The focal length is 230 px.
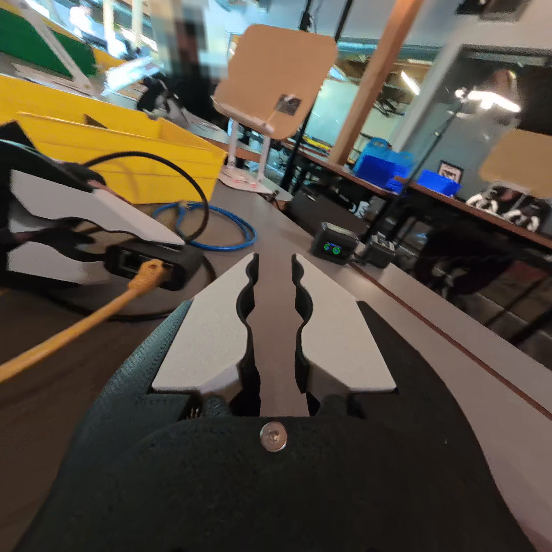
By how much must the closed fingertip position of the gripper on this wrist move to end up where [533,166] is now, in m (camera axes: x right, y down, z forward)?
(1.234, -0.511, 0.958)

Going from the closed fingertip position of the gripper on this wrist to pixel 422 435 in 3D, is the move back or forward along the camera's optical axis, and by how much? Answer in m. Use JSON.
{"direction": "back", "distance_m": 0.099}

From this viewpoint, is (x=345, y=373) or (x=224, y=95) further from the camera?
(x=224, y=95)

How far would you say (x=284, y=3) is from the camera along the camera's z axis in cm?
445.1

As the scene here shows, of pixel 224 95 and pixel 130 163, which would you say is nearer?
pixel 130 163

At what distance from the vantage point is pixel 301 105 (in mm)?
552

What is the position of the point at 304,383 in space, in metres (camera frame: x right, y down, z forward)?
(0.009, 0.035, 0.076)

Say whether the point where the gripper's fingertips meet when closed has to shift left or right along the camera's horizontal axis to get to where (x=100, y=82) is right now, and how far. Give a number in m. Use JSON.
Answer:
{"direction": "left", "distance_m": 0.500}

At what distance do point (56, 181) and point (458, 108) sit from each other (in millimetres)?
1762

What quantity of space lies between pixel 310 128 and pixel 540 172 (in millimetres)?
4218

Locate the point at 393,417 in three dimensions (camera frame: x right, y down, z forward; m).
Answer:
(0.029, 0.035, 0.057)

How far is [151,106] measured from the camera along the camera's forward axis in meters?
0.715

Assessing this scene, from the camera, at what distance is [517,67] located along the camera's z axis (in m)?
2.640

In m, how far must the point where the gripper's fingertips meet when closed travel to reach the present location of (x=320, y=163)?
2.070

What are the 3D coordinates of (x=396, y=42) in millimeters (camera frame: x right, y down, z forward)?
(1187, -2295, 2279)

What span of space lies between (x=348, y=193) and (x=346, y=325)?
201.0cm

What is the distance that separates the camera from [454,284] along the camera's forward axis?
2031 millimetres

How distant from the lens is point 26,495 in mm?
109

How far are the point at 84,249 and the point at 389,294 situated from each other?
0.442m

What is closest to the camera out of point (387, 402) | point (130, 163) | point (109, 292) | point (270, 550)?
point (270, 550)

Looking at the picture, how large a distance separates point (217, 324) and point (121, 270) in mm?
109

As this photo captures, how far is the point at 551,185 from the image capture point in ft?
3.545

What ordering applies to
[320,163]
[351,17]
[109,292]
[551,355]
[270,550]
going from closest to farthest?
1. [270,550]
2. [109,292]
3. [320,163]
4. [551,355]
5. [351,17]

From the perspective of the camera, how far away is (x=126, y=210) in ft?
0.533

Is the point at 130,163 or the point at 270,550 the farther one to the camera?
the point at 130,163

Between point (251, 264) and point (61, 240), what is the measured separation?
6.05 inches

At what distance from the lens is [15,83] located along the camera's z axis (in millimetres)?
335
